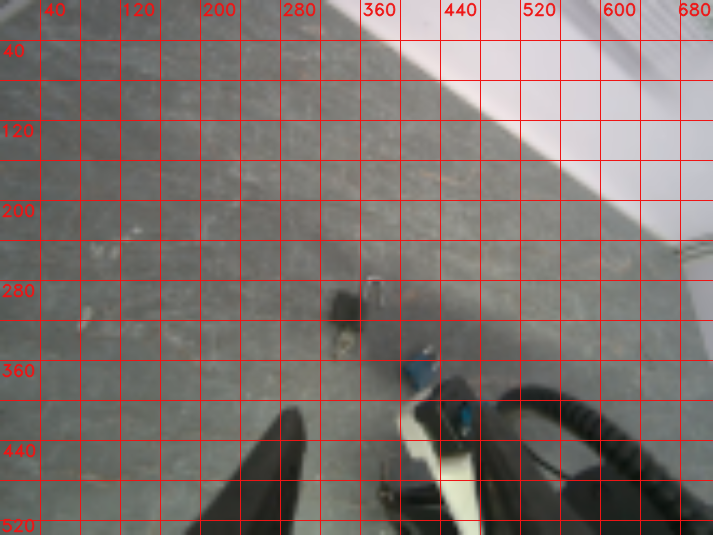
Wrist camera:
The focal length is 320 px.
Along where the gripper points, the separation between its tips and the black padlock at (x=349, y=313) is 188 millimeters.
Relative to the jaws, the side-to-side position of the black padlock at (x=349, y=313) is 28 millimeters to the left.
